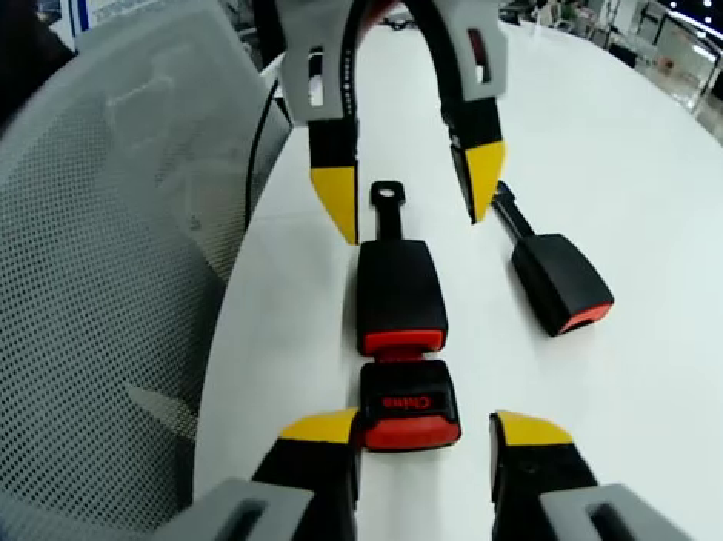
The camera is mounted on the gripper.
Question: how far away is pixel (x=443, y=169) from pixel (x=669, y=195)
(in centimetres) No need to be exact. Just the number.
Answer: 34

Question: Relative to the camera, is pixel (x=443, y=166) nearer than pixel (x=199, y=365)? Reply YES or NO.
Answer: NO

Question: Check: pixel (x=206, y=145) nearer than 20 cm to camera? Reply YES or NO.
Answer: NO

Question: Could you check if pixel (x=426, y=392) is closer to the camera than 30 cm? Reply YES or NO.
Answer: YES

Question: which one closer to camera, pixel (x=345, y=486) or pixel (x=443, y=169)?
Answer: pixel (x=345, y=486)

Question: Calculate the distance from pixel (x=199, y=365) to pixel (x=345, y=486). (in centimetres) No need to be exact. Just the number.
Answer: 18

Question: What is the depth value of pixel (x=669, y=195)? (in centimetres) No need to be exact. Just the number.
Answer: 29

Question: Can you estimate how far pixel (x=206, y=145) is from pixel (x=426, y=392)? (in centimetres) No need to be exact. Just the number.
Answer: 26

